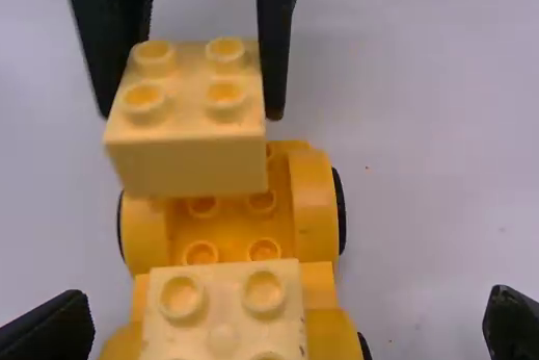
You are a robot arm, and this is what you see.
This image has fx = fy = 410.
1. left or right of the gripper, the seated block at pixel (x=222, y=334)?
Left.
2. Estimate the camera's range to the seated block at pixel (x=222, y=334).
Around 0.075 meters.
